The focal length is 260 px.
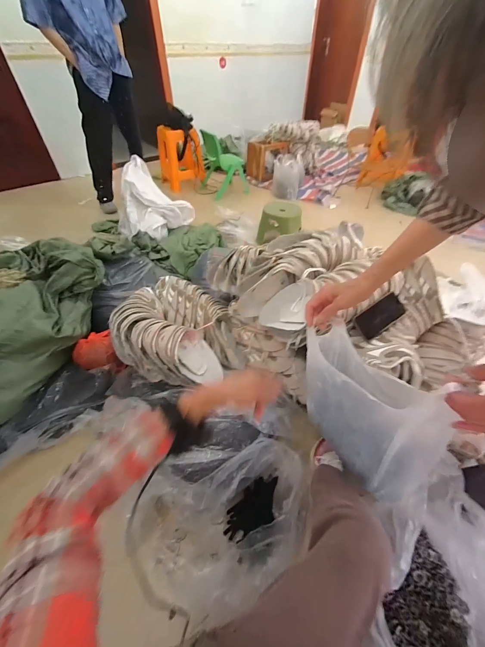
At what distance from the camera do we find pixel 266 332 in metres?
0.883

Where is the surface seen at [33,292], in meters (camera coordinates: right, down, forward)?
(-0.854, -0.127, 1.066)

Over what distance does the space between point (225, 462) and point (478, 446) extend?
653 mm

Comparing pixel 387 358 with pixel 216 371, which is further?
pixel 216 371

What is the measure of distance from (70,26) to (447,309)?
2707 mm

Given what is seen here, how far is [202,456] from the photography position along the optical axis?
2.416 feet

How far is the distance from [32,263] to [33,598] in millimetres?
1463

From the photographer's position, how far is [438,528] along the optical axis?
22.05 inches

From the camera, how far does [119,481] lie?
29.8 centimetres

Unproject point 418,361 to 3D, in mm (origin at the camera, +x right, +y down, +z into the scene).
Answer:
(427, 92, 634)

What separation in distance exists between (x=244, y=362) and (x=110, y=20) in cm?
249.1

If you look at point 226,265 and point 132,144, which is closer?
point 226,265

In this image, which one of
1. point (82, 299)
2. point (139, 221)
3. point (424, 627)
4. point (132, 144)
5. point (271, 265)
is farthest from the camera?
point (132, 144)

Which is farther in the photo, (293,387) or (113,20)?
(113,20)

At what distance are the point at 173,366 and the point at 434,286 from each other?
0.818 metres

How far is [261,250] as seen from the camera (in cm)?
100.2

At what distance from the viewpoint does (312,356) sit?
22.17 inches

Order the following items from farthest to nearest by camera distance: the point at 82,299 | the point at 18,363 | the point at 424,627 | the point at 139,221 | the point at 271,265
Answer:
the point at 139,221, the point at 82,299, the point at 18,363, the point at 271,265, the point at 424,627

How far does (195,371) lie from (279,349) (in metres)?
0.289

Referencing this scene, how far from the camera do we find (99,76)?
1.801 metres

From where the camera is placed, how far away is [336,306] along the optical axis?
0.500 meters

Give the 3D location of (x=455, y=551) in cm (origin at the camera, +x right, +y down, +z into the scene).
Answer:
(42.9, 45.9, 52.7)

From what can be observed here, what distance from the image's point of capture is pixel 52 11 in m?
1.573
